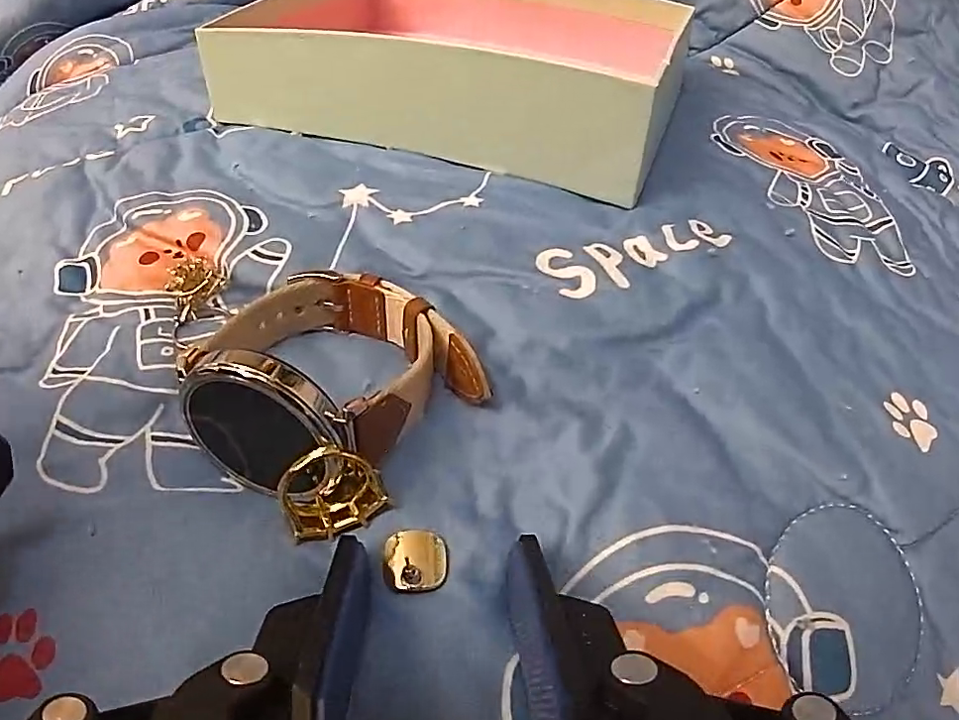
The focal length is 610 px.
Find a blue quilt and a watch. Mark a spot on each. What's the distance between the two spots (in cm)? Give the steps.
Blue quilt: at (868, 415), depth ≈ 14.4 cm
Watch: at (257, 415), depth ≈ 12.2 cm
Offset across the image ≈ 16.2 cm
Depth offset = 14.4 - 12.2 = 2.2 cm
Straight-line distance = √(offset across the image² + depth offset²) = √(16.2² + 2.2²) = 16.3 cm
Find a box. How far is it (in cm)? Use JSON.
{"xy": [548, 79], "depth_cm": 18.0}
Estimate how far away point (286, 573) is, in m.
0.121
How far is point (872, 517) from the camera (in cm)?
12.6
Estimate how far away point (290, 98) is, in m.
0.231
